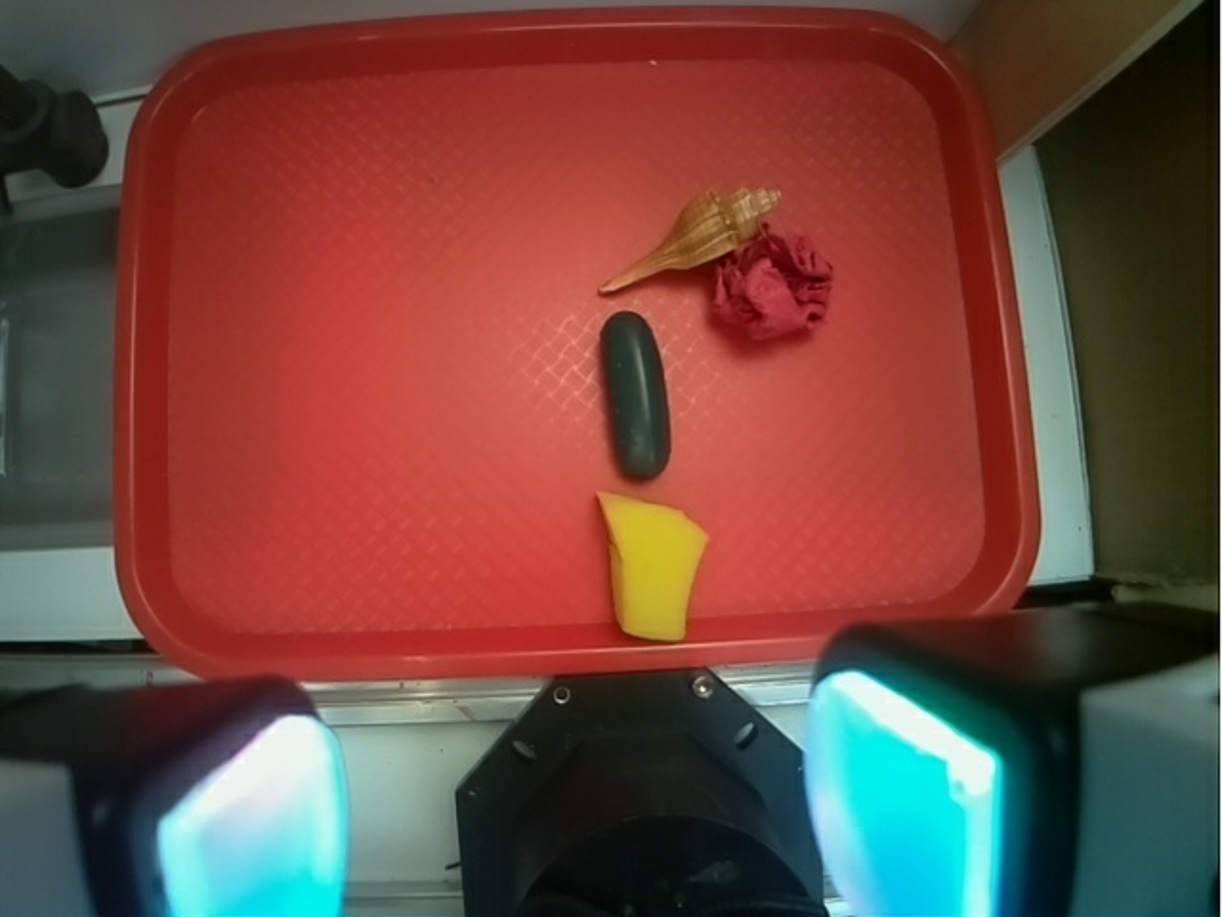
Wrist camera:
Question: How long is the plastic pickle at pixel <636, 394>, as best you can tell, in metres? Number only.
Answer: 0.071

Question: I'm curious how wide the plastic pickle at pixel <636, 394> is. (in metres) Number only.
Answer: 0.026

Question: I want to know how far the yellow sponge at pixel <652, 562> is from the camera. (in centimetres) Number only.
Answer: 24.6

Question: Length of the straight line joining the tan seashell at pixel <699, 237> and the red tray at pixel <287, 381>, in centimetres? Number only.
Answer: 18.8

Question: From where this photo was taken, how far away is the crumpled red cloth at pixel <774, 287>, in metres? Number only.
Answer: 0.247

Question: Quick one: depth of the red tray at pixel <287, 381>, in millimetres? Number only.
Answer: 274

